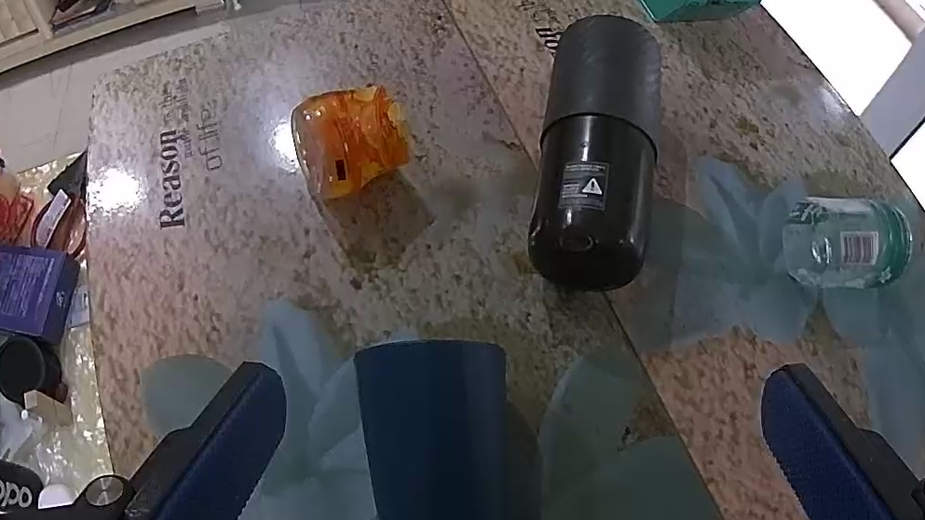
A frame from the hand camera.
[request] With only rightward moves allowed in the camera's view, which of the black canister or the orange packet at (356,143) should be moved to close the gap between them?
[reply] The orange packet.
[request] If this image were a map with north pointing up, which of the dark blue cup or the orange packet at (356,143) would lie further north?
[reply] The orange packet.
[request] To get the black canister sliding toward the dark blue cup, which side of it do I hit, left or right, camera view?
[reply] Right.
